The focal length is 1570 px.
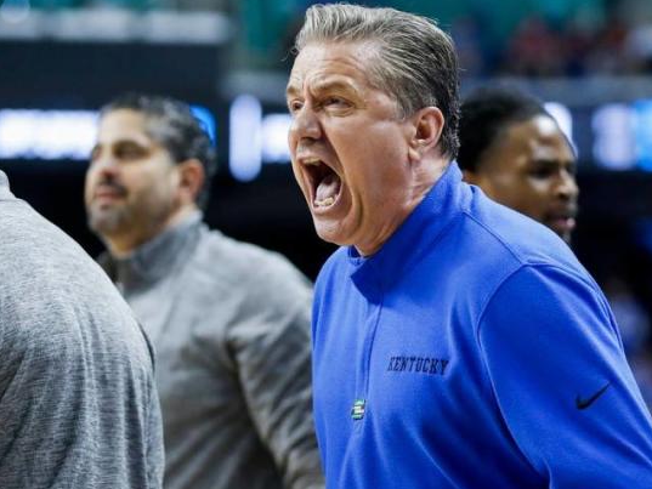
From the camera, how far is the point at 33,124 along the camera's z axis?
1347cm

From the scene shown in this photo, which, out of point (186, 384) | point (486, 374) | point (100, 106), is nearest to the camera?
point (486, 374)

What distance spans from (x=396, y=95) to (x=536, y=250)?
33 centimetres

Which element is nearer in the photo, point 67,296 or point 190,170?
point 67,296

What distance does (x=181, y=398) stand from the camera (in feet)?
11.7

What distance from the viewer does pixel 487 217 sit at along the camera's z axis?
233cm

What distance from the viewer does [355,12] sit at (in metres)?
2.38

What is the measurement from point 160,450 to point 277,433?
84 cm

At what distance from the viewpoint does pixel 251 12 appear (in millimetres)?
14935

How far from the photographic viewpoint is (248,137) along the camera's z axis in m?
14.0

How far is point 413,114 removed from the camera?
2360 millimetres

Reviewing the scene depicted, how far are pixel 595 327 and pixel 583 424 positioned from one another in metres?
0.15

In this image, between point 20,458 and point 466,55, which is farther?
point 466,55

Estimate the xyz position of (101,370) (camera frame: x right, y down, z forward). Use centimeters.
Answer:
(-35, 19, 242)

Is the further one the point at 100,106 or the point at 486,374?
the point at 100,106

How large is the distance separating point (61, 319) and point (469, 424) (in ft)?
2.10

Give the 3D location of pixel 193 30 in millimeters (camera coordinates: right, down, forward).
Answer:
(-1169, -1887, 13925)

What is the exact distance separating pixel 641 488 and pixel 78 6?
12.8 m

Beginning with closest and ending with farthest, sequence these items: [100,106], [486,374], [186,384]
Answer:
[486,374] < [186,384] < [100,106]

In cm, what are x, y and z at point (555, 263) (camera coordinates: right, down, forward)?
(32, 3, 218)

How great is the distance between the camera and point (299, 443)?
3413 mm

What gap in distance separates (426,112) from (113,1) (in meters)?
12.4

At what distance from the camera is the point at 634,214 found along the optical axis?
17.5m
